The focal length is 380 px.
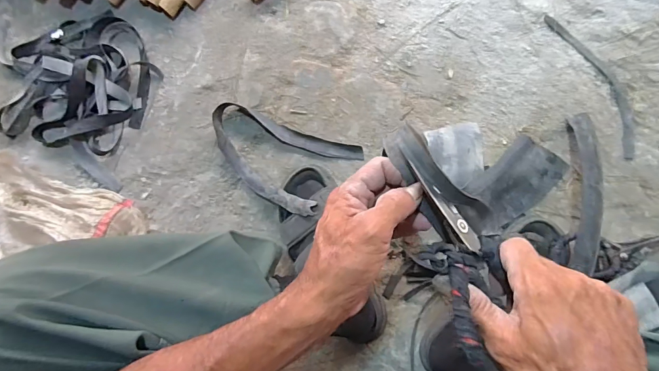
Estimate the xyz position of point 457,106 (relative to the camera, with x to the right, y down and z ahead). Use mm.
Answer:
(218, -134, 643)

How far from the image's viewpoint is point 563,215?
610 mm

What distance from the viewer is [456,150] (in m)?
0.623

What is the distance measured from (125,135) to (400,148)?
23.68 inches

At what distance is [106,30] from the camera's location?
0.730m

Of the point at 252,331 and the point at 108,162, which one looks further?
the point at 108,162

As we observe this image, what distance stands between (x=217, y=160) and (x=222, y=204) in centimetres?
7.9

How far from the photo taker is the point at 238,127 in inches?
26.83

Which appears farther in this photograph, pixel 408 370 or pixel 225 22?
pixel 225 22

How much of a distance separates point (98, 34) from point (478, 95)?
2.373 ft

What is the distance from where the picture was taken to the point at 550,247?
0.574 metres

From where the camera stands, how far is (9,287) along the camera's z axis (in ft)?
0.924

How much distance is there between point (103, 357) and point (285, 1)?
637 millimetres

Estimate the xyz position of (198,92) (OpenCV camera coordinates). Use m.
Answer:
(-0.242, -0.172, 0.694)

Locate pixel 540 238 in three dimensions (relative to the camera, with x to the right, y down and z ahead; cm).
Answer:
(32.1, 8.1, 58.1)

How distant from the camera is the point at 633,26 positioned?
63.8 cm

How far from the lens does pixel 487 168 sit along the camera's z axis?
620 mm

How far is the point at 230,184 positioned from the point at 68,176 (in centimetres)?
32.8

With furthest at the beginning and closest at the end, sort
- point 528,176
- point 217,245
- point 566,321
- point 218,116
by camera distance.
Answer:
point 218,116 > point 528,176 > point 217,245 > point 566,321

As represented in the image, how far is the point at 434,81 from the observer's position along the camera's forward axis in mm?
648

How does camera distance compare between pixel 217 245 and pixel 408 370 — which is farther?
pixel 408 370

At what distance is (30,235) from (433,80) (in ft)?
2.456

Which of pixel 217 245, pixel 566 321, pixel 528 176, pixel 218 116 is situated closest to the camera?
pixel 566 321
